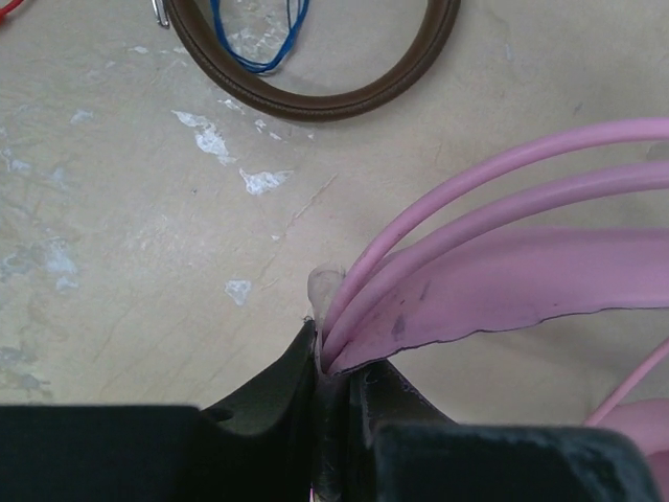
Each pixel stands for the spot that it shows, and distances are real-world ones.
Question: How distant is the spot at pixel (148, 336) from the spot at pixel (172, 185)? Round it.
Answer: Approximately 10 centimetres.

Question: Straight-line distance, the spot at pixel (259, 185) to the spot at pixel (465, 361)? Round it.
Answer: Approximately 18 centimetres.

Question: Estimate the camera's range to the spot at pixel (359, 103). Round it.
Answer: Approximately 24 centimetres.

